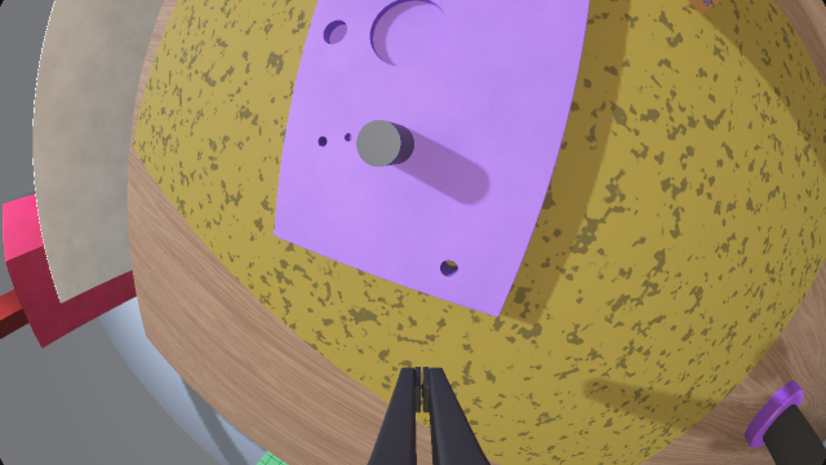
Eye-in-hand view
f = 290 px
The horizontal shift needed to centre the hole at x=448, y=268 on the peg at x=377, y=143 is 0.062 m.
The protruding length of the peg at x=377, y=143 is 0.020 m.
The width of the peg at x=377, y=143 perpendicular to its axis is 0.018 m.
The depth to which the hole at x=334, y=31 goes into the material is 0.007 m.
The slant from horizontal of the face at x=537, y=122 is 0°.
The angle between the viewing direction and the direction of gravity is 22°.
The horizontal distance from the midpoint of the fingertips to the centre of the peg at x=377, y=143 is 0.089 m.
